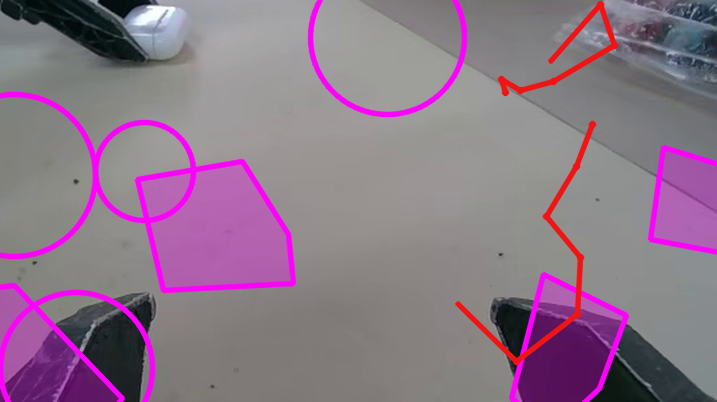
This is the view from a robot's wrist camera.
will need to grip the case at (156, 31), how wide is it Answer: about 3.6 centimeters
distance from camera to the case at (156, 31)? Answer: about 33.5 centimeters
